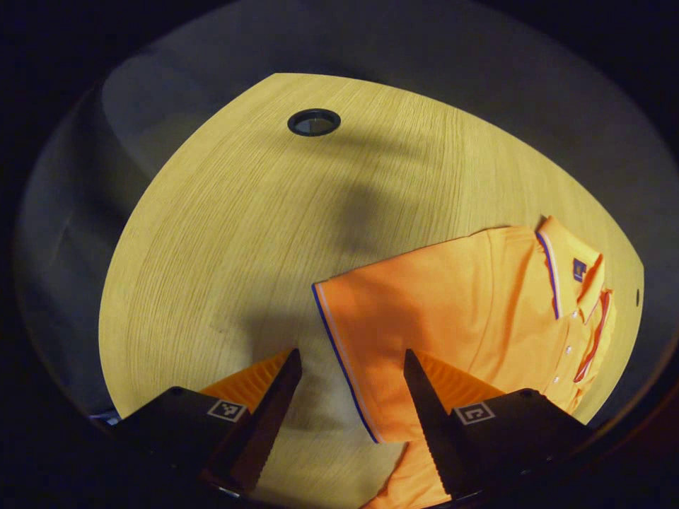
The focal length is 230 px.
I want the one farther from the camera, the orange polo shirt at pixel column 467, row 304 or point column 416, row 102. point column 416, row 102
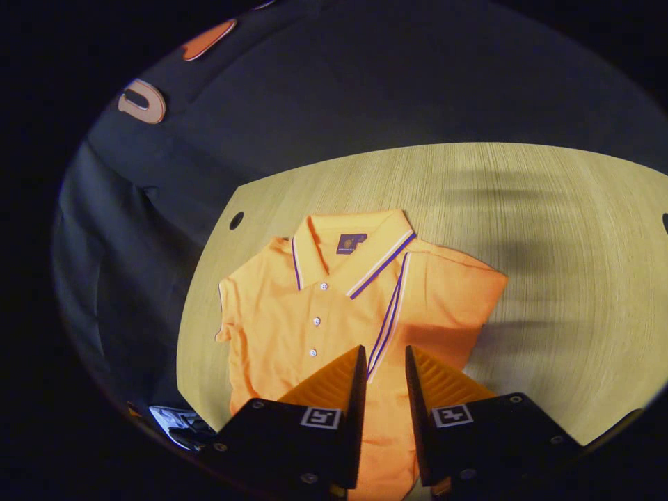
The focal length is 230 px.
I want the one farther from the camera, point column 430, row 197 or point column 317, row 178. point column 317, row 178
